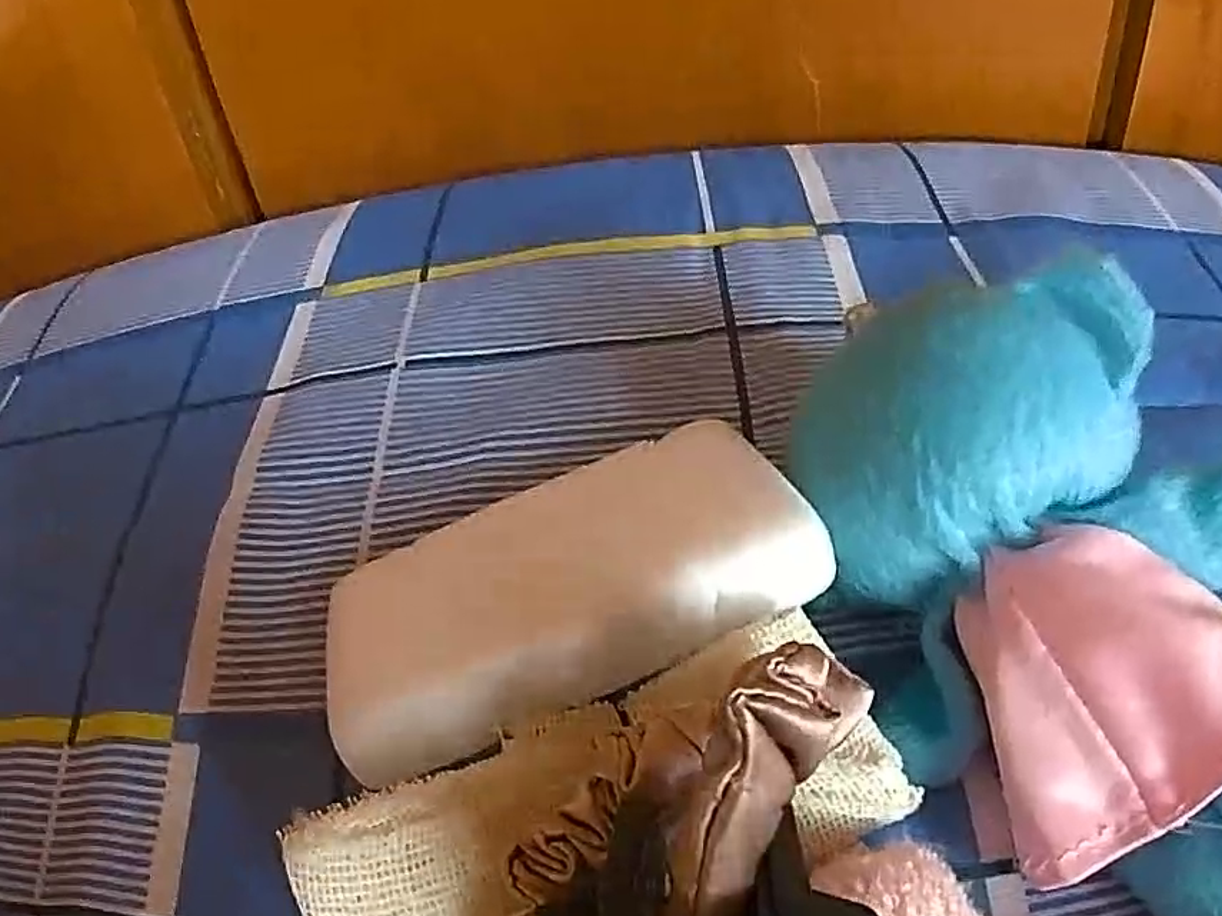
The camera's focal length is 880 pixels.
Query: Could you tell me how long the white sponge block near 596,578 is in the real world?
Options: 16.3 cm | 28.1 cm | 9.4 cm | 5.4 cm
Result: 9.4 cm
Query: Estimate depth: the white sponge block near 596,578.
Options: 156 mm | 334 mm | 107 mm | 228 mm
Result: 156 mm
